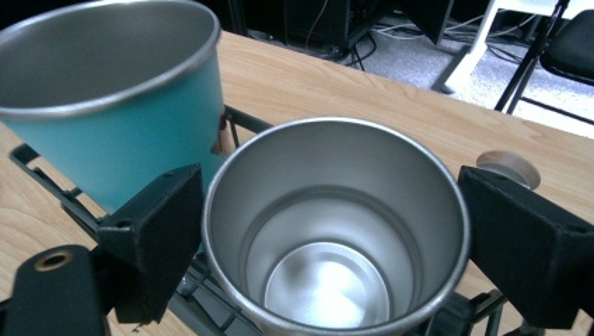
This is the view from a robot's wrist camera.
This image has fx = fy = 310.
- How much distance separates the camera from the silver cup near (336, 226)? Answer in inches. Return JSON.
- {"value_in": 5.1}
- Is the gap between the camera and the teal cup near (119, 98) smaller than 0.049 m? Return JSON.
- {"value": false}
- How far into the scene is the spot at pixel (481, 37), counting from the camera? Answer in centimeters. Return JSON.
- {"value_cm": 148.3}
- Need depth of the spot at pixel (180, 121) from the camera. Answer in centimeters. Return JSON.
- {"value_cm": 10.4}
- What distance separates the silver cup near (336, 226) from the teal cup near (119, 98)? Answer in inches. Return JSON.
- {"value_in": 3.6}
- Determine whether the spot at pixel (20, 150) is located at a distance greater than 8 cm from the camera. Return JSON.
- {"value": true}
